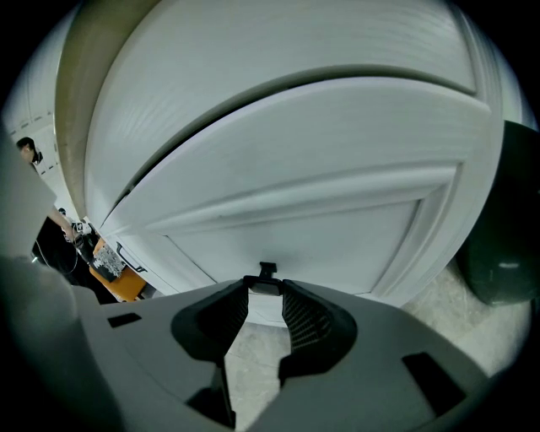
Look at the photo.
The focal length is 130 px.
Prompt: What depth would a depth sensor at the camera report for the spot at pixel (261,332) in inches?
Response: 18.1 in.

